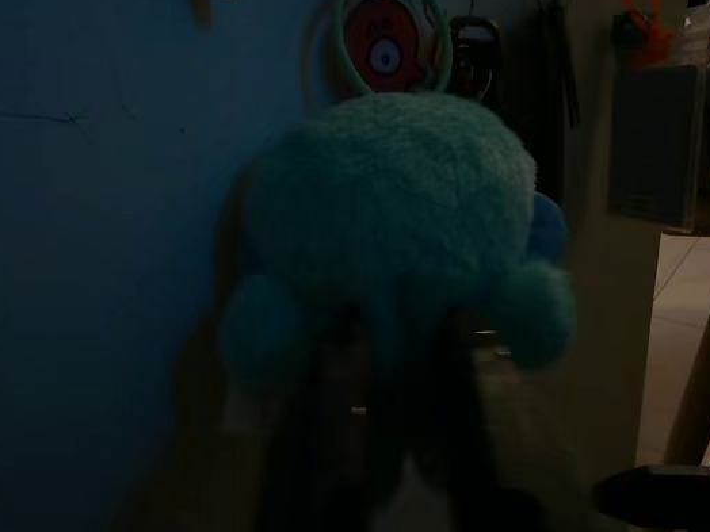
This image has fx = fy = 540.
i need the depth for the plush seen at (396, 218)
I need it in metres. Answer in JSON. Answer: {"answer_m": 0.104}
